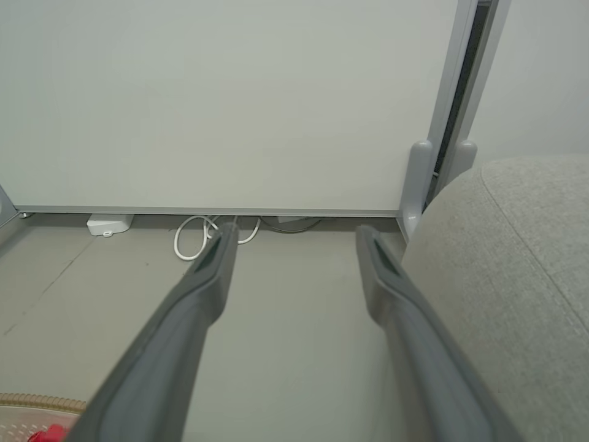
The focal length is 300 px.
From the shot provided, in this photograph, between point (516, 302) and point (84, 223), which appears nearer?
point (516, 302)

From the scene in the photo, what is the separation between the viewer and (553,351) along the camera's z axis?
5.80 inches

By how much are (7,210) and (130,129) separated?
42.6 centimetres

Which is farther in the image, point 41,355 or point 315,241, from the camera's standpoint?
point 315,241

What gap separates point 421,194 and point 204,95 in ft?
1.522

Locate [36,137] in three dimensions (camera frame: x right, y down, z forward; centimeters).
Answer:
(-52.4, -17.0, 59.6)

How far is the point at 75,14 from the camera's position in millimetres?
458

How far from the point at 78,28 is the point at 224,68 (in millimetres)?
242

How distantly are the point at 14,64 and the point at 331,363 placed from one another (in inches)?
29.60

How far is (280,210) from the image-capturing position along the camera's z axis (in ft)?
2.202

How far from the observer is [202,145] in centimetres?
58.7

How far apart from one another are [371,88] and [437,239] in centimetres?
32.5

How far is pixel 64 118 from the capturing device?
56.8 cm

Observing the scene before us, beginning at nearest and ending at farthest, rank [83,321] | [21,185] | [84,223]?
[83,321] → [21,185] → [84,223]

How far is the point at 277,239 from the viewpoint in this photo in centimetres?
70.8

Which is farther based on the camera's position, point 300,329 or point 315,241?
point 315,241

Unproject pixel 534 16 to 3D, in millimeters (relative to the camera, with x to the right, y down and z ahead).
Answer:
(358, -305, 416)

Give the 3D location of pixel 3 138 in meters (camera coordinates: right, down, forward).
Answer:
(-0.604, -0.172, 0.604)

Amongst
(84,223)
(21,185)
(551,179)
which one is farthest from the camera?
(84,223)

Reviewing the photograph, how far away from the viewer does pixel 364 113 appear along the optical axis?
527mm

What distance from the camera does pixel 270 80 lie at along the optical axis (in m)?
0.503

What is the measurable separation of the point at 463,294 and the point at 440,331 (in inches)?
7.28

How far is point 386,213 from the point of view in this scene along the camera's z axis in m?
0.663
